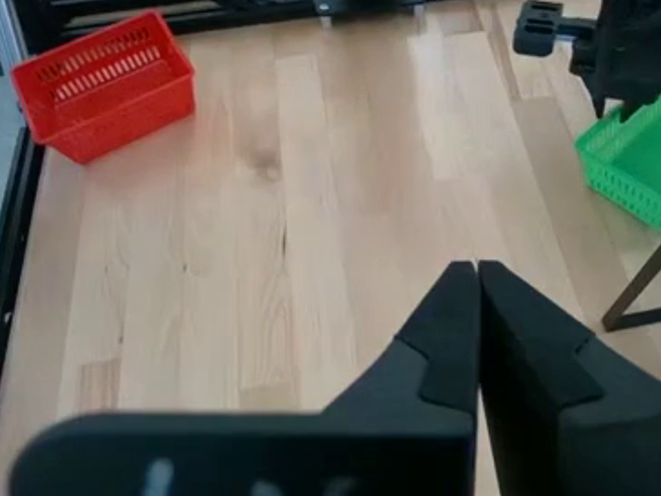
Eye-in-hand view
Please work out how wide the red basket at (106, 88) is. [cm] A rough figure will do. 16 cm.
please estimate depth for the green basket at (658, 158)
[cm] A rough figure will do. 57 cm.
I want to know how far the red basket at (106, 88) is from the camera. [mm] 620 mm.
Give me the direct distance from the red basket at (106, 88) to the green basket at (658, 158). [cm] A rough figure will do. 57 cm.
